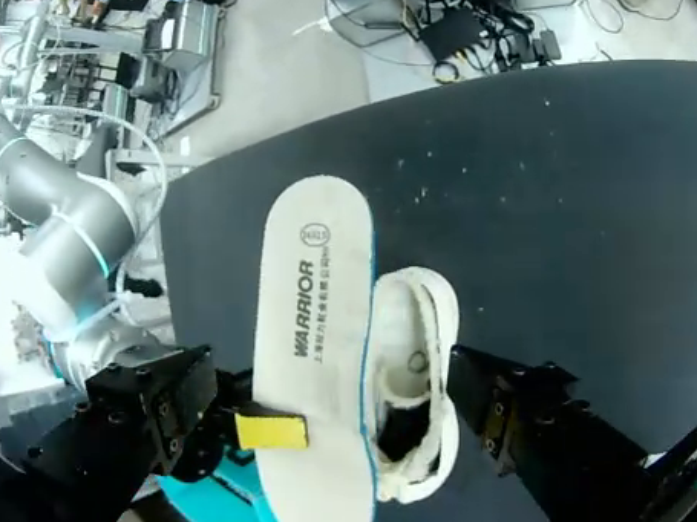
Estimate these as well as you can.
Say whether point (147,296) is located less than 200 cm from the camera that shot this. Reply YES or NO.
YES
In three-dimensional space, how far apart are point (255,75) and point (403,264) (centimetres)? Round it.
152
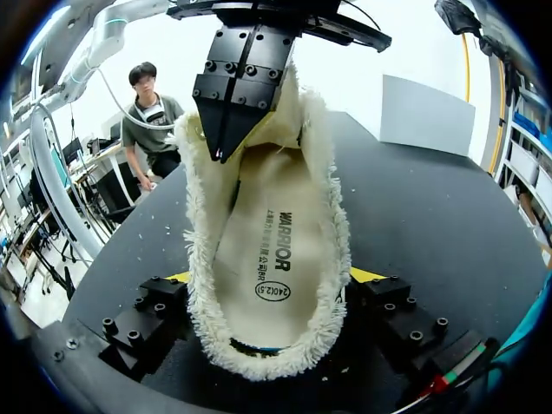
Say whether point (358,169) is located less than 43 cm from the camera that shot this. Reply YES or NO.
YES
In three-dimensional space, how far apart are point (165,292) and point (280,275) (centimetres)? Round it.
6
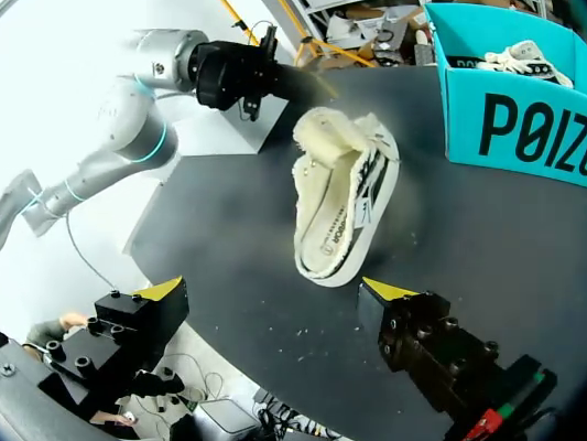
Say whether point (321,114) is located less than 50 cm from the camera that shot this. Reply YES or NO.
YES
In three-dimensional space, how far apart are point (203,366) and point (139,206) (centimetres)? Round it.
100
